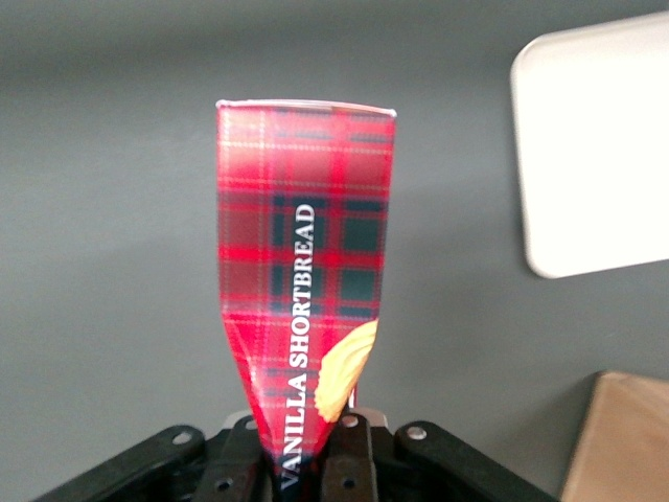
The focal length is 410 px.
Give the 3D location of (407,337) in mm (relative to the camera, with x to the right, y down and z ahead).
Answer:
(85, 99, 496)

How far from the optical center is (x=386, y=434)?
0.117 m

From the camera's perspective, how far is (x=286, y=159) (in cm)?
8.7

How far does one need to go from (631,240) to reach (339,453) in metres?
0.517

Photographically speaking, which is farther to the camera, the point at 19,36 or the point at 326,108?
the point at 19,36

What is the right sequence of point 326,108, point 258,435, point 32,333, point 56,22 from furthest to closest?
point 32,333, point 56,22, point 258,435, point 326,108

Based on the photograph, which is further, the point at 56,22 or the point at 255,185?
the point at 56,22

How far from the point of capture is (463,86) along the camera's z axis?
441 millimetres

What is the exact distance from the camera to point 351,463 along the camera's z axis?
0.297ft

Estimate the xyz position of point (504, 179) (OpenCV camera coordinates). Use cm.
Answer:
(19.0, -8.8, 46.1)

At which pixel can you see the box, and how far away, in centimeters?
(303,272), 9.2 centimeters

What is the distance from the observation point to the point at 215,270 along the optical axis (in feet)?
1.564

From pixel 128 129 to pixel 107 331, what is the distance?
0.787ft

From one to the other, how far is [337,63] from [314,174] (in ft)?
1.296

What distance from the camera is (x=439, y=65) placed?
0.436 metres

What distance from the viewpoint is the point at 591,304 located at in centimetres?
49.1

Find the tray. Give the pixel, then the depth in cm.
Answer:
(596, 146), 45.3 cm

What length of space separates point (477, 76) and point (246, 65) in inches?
9.85

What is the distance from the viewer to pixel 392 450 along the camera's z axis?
11.0 centimetres
